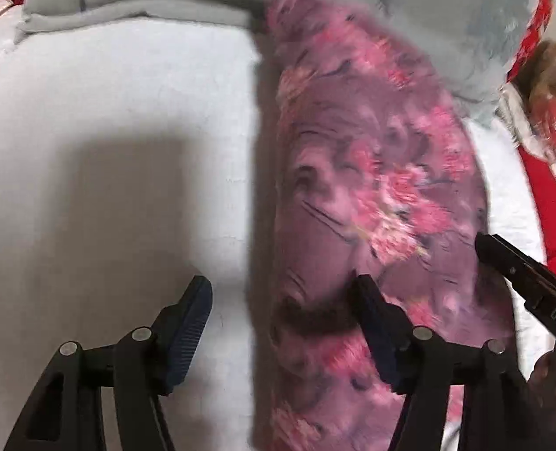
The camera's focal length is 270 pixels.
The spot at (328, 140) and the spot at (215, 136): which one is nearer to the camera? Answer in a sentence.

I'd say the spot at (328, 140).

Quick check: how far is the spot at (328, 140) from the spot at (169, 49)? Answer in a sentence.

It comes to 156 millimetres.

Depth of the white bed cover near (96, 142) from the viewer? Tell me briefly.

130 millimetres or so.

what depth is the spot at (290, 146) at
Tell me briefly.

Roughly 134 millimetres from the viewpoint.

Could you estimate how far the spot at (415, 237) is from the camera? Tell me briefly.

135 millimetres or so.

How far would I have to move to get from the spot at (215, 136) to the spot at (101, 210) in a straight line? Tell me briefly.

About 80 millimetres apart.

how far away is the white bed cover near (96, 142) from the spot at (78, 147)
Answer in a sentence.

That's roughly 12 millimetres.

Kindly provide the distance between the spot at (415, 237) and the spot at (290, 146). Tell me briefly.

Looks like 83 millimetres.

